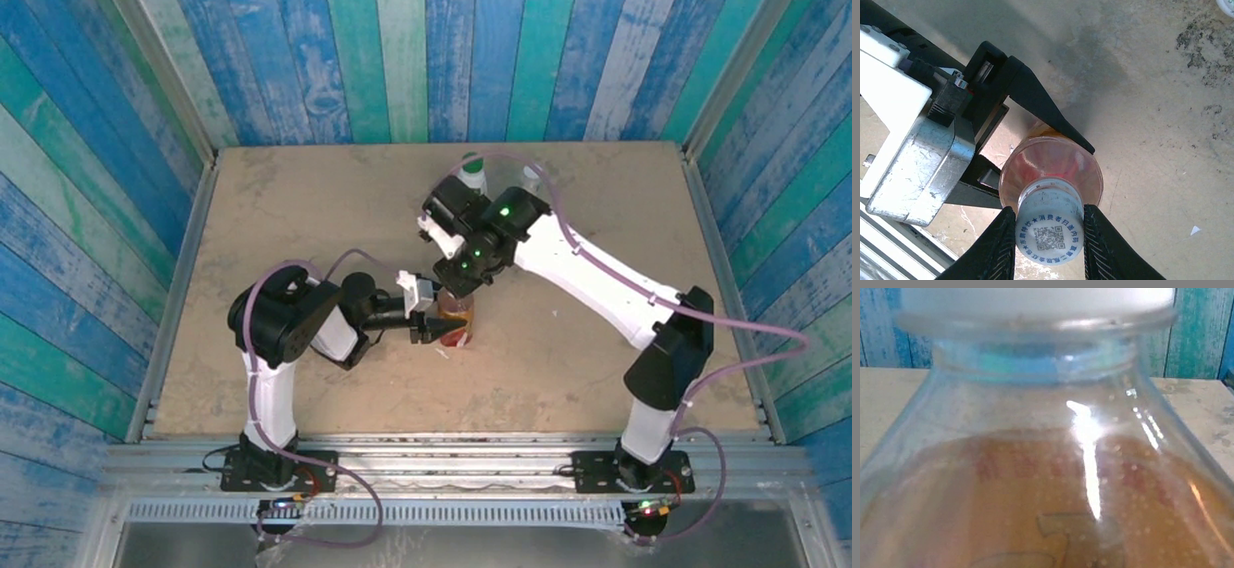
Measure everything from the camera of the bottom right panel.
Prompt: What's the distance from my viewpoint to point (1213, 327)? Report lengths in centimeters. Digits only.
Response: 63.5

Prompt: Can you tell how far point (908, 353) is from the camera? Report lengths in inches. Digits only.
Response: 27.3

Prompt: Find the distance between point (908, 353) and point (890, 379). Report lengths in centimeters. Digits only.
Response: 12.6

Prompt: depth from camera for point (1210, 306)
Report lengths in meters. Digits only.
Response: 0.623

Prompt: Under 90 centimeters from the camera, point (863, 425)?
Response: yes

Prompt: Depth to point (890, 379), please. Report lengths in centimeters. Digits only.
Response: 58.2

